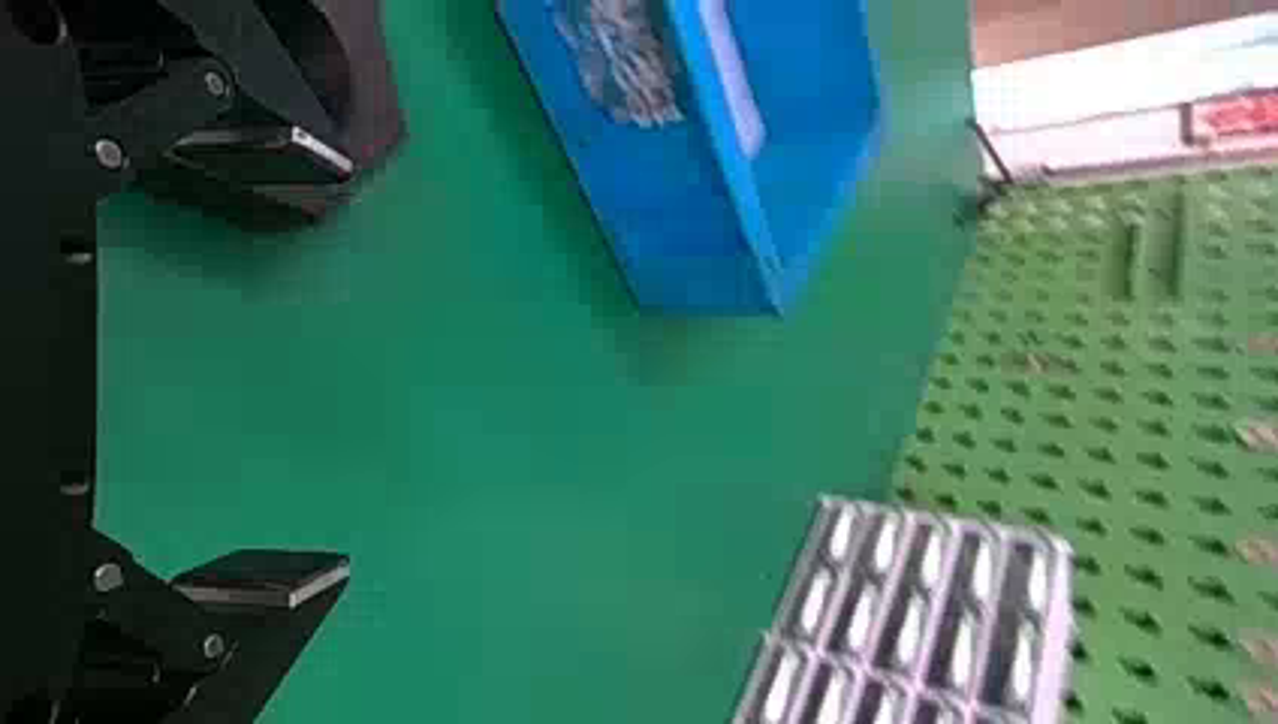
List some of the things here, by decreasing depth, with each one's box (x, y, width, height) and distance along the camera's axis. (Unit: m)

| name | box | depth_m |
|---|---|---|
| green perforated board | [895, 169, 383, 555] | 0.845 |
| metal slotted tray | [732, 498, 341, 226] | 0.569 |
| blue plastic bin | [497, 0, 383, 314] | 0.359 |

